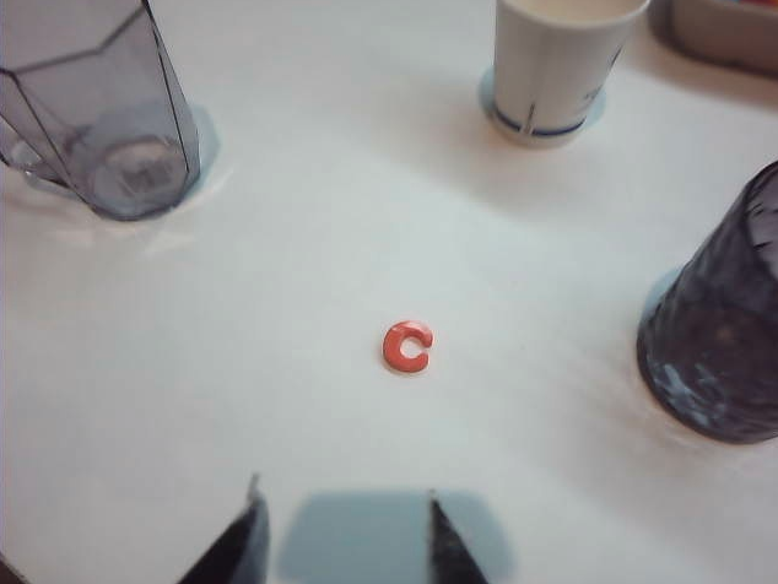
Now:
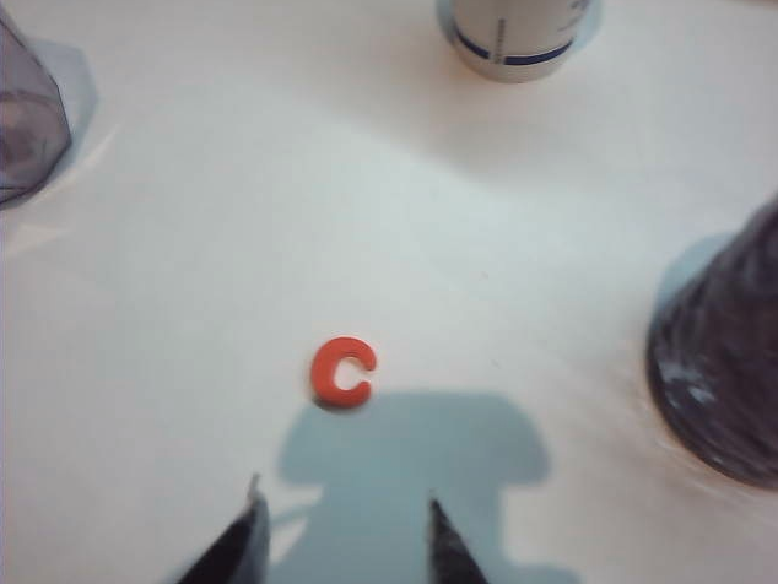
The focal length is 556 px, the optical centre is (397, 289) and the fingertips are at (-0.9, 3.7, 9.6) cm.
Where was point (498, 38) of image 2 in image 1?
[529, 116]
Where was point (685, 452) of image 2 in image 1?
[665, 414]
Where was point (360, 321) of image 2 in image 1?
[420, 308]
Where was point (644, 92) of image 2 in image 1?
[637, 161]
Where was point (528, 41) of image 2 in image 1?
[550, 118]
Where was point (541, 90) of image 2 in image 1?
[559, 155]
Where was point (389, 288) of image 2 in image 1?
[442, 288]
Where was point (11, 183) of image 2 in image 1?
[151, 200]
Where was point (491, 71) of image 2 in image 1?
[521, 140]
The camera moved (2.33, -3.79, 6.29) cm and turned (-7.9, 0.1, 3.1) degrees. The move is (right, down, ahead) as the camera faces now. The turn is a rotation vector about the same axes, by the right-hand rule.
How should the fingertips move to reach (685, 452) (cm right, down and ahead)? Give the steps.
Match in image 1: (665, 414)
Lens distortion: small
Without the rotation = (665, 414) rotated by (7.9, -0.1, -3.1) degrees = (663, 321)
Shift in y = 321 - 452 = -131 px
Pixels from centre = 321 - 289 = 32 px
Depth = (focal length * move down - pixels from centre * move ahead) / shift = (556 * (-3.79) - 32 * 6.29) / (-131) = (-2107.24 - 201.28) / (-131) = -2308.52 / (-131) = 17.6 cm
Right of the camera = (x - centre x) * depth / focal length = (685 - 397) * 17.6 / 556 = 9.1 cm
Down from the camera = (y - centre y) * depth / focal length = (452 - 289) * 17.6 / 556 = 5.2 cm
Offset = (right, down, depth) - fingertips = (9.1, 5.2, 17.6) - (-0.9, 3.7, 9.6) = (10.0, 1.5, 8.0) cm
Between the fingers? no
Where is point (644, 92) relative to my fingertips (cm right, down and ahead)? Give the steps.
Match in image 1: (637, 161)
Lens distortion: small
Without the rotation = (637, 161) rotated by (7.9, -0.1, -3.1) degrees = (637, 64)
Shift in y = 64 - 92 = -28 px
Pixels from centre = 64 - 289 = -225 px
Depth = (focal length * move down - pixels from centre * move ahead) / shift = (556 * (-3.79) - (-225) * 6.29) / (-28) = (-2107.24 - (-1415.25)) / (-28) = -691.99 / (-28) = 24.7 cm
Right of the camera: about 10.8 cm
Down from the camera: about -8.6 cm
Offset = (right, down, depth) - fingertips = (10.8, -8.6, 24.7) - (-0.9, 3.7, 9.6) = (11.7, -12.3, 15.1) cm
Between the fingers? no
